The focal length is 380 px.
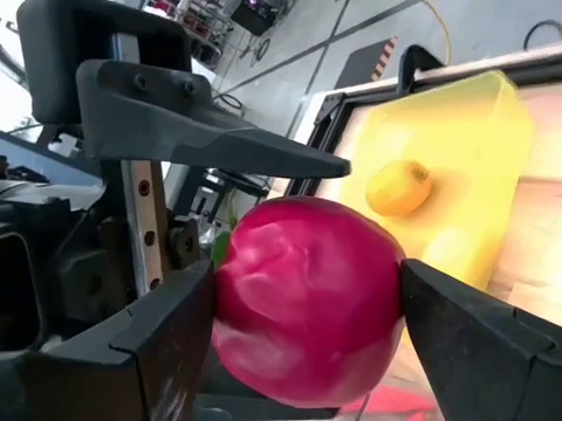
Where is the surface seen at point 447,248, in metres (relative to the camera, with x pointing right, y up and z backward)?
(0.152, -0.035, -0.349)

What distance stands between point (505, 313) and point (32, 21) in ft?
0.499

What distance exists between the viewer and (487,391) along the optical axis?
0.069 metres

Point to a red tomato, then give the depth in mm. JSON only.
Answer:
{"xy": [306, 299], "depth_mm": 95}

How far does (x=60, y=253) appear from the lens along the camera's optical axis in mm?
132

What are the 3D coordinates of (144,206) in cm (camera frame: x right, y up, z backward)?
(-5.3, 0.2, -14.5)

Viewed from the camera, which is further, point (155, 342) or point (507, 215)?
point (507, 215)

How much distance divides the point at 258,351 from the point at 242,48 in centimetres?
487.7

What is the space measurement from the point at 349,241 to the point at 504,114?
0.998ft

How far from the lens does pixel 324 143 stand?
660 millimetres

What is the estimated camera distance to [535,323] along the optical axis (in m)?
0.069

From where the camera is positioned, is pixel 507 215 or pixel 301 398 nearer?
pixel 301 398

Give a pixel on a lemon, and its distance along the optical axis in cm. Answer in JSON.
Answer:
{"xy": [399, 187], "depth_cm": 42.6}

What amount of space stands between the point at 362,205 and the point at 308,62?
270.6 centimetres

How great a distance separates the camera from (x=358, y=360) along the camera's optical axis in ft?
0.325

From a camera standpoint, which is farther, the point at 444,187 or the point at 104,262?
the point at 444,187

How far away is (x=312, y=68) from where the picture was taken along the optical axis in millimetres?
2902

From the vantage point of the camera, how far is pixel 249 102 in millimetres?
3767

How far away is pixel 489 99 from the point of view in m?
0.406
